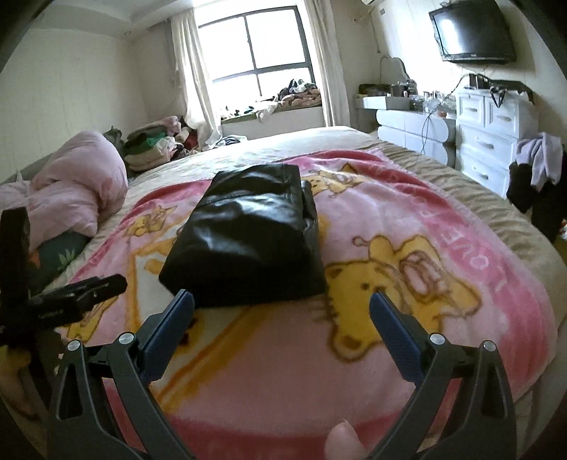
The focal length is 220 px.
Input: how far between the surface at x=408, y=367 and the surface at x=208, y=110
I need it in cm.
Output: 295 centimeters
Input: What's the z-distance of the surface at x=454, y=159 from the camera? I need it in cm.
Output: 109 centimeters
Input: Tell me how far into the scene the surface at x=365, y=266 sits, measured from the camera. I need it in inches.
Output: 11 inches
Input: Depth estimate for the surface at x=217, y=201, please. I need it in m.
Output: 0.35 meters
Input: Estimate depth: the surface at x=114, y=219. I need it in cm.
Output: 81 centimeters
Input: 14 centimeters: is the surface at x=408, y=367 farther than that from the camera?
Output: no
